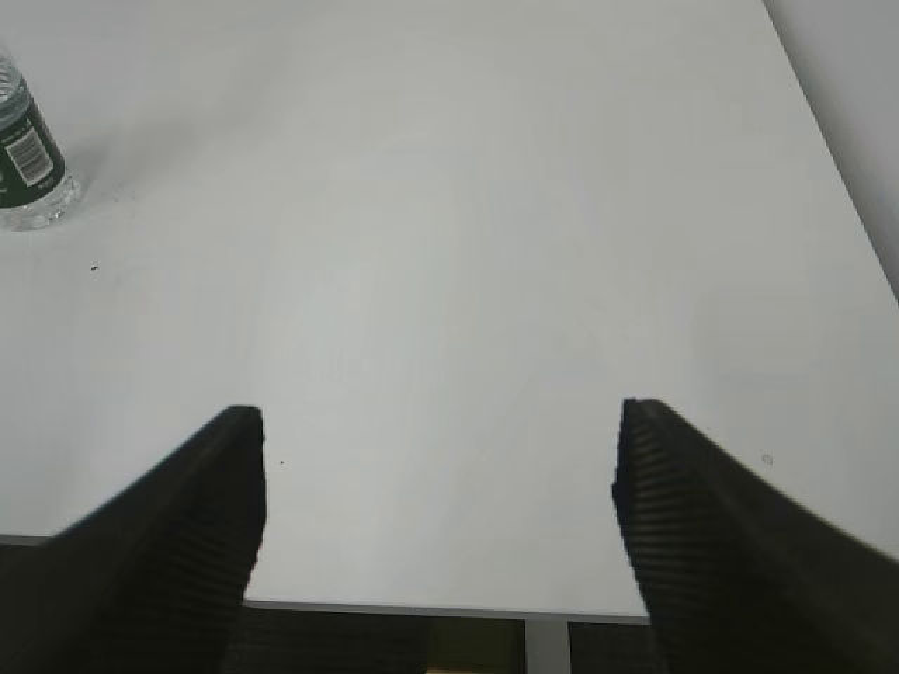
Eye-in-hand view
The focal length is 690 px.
The lateral offset of the bottle at (28,156) from the gripper fingertips is 23.7 centimetres to the left.
Along the tool axis, the bottle at (28,156) sits beyond the tool tip by 31.2 centimetres.
